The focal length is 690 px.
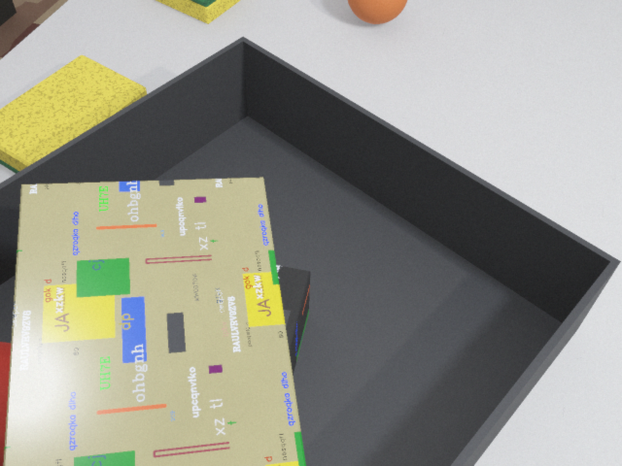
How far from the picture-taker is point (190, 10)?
0.638 m

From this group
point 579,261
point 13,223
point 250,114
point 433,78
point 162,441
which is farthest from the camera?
point 433,78

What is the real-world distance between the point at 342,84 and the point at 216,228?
0.299m

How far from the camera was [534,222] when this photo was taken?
0.407 m

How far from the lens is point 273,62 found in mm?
492

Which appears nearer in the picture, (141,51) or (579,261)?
(579,261)

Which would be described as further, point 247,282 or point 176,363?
point 247,282

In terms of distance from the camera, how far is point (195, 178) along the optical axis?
1.687ft

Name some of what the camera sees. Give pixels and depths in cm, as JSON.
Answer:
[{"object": "sponge", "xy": [61, 110], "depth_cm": 52.6}]

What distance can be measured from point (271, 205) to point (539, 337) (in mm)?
203

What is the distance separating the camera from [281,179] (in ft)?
1.692

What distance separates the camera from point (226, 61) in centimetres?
50.1

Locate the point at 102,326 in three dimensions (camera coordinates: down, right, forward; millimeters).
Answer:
(40, -89, 293)

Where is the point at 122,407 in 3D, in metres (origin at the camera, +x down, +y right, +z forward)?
(0.070, -0.076, 0.277)

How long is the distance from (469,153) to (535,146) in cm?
5.5

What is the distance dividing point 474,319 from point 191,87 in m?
0.251

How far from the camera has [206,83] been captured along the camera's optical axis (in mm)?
497

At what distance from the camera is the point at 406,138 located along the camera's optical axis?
442mm
